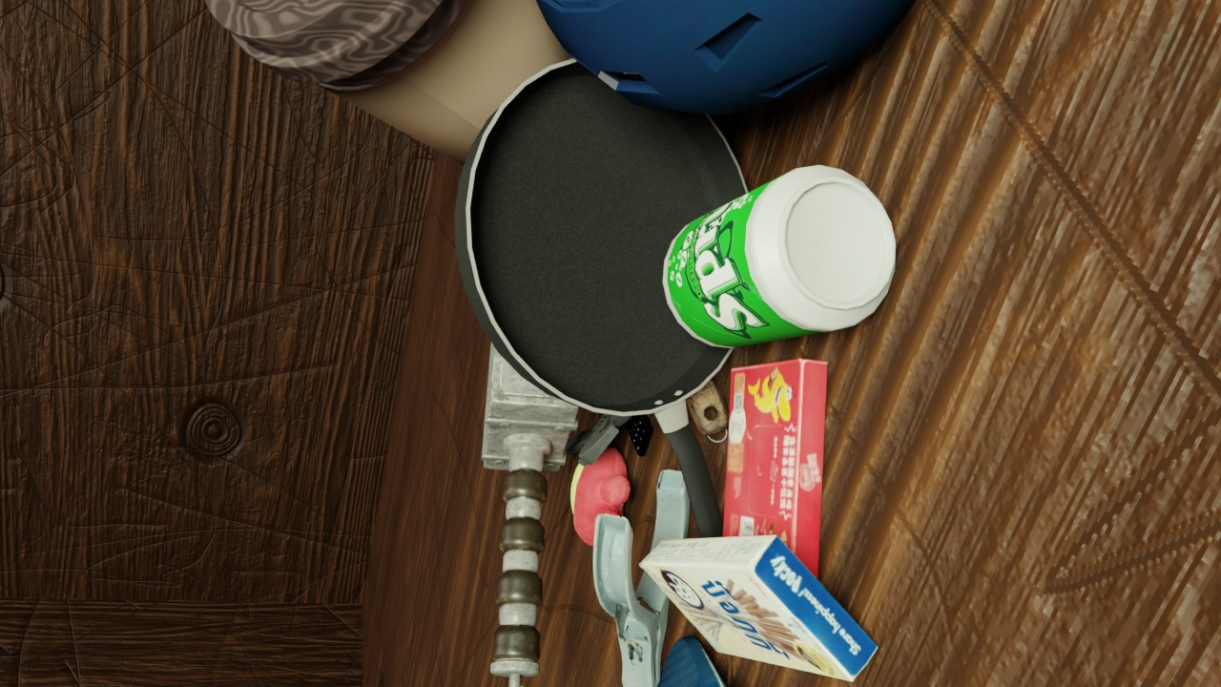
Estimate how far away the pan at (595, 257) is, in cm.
57.3
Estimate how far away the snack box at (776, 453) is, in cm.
54.7
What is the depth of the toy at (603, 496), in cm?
80.4
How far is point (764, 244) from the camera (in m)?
0.47
